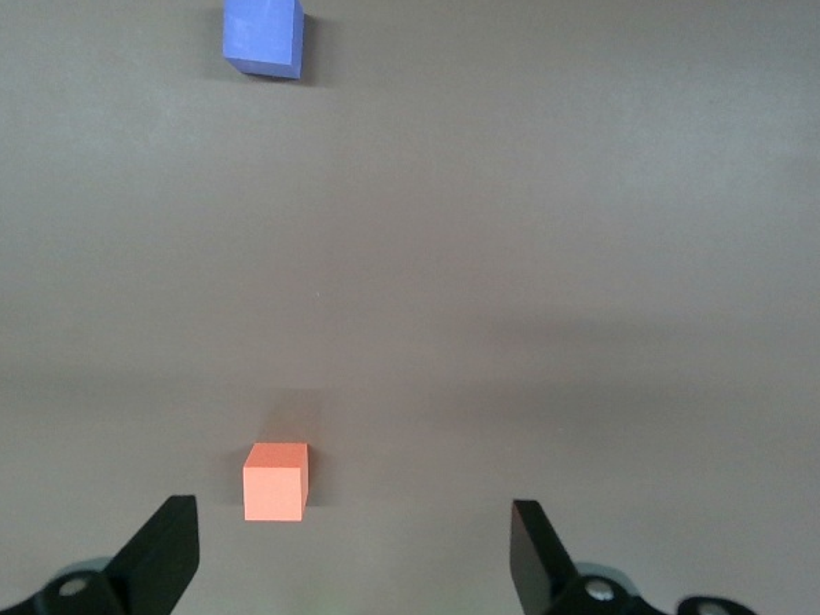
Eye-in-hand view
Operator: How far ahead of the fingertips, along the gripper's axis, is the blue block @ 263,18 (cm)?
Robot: approximately 32.5 centimetres
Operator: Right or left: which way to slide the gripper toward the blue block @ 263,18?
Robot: left
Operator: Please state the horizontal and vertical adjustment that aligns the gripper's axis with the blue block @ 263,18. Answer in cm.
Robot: left: 9.8 centimetres, then up: 28.0 centimetres
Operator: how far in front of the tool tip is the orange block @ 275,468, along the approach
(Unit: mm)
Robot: approximately 380 millimetres
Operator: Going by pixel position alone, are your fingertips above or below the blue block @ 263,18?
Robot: below
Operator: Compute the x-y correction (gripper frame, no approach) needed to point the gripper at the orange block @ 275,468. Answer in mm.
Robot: left: 110 millimetres, then down: 145 millimetres
